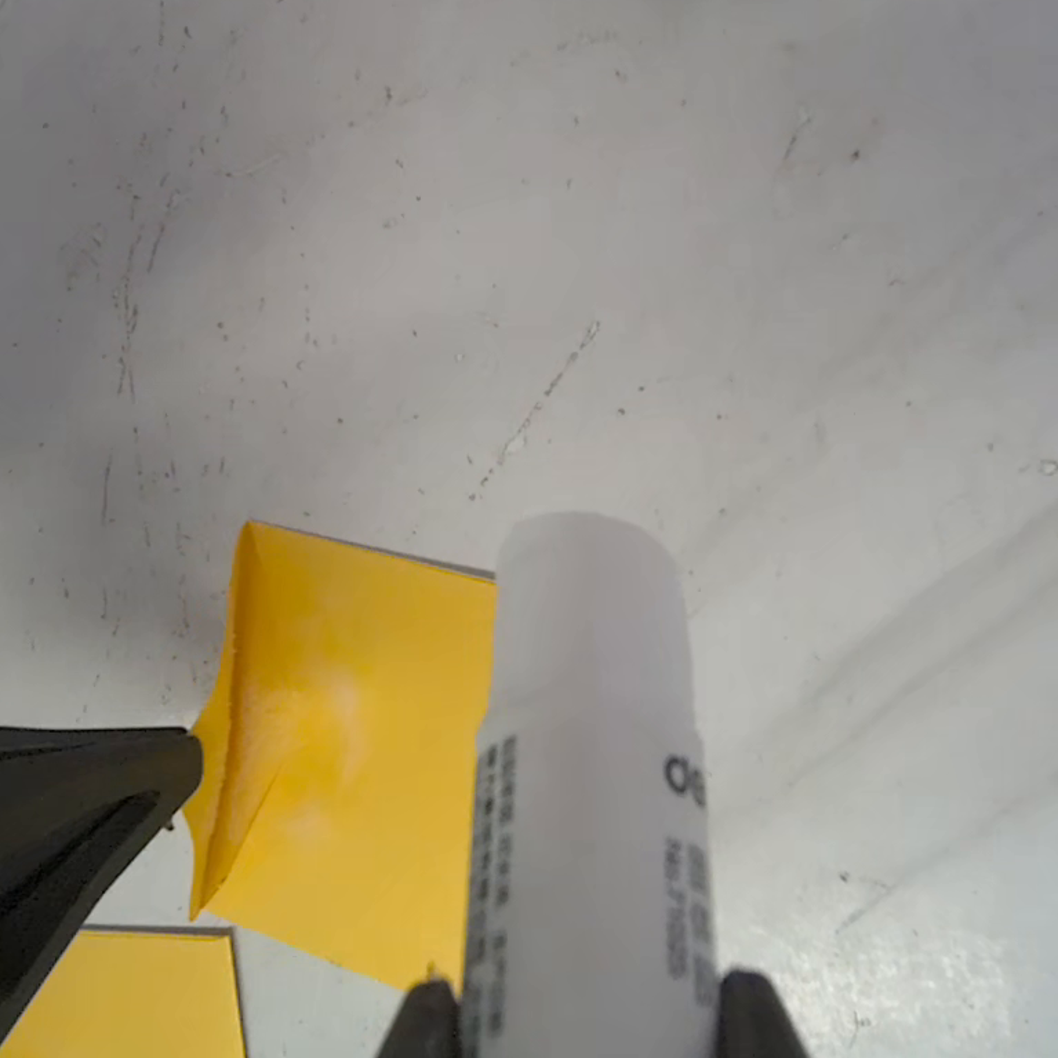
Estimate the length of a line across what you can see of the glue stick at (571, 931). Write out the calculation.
Real size ≈ 2.3 cm
Opposite edges: (468, 931), (712, 931)
Apparent size = 712 - 468 = 244 px
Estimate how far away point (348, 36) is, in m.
0.25
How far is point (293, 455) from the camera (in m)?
0.26
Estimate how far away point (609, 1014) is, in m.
0.08
